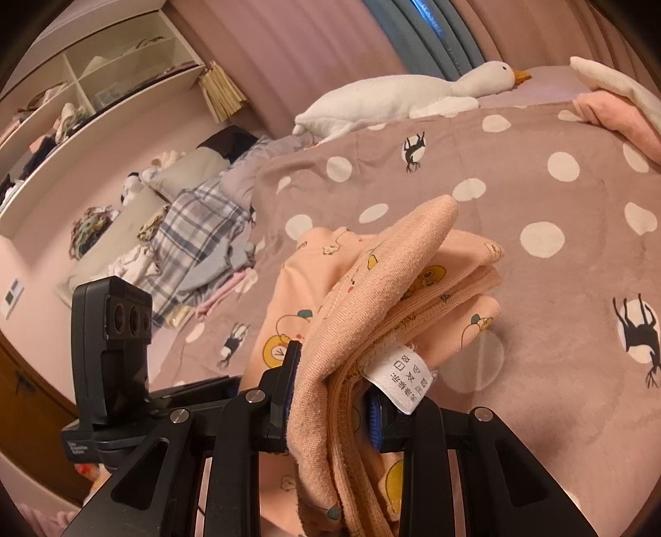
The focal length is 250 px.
depth to pixel 334,374: 8 cm.
dist the white plush goose at 397,97 to the white care label at 403,378: 73 cm.
shallower of the white care label at 403,378 and the white plush goose at 397,97: The white care label.
camera depth of pixel 387,145: 53 cm.
range to pixel 253,280: 58 cm.
